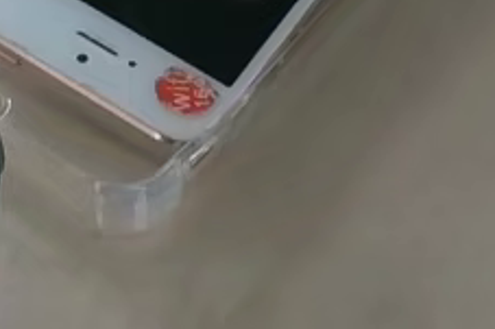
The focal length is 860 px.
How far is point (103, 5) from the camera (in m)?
0.162
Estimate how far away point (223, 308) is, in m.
0.137
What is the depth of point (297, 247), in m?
0.146
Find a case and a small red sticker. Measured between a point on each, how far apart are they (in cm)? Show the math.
Case: at (77, 160), depth ~ 15.1 cm
Small red sticker: at (184, 94), depth ~ 15.4 cm
Offset across the image ~ 2.2 cm
Depth offset = 15.4 - 15.1 = 0.3 cm
Total distance = sqrt(offset across the image**2 + depth offset**2) = sqrt(2.2**2 + 0.3**2) = 2.2 cm
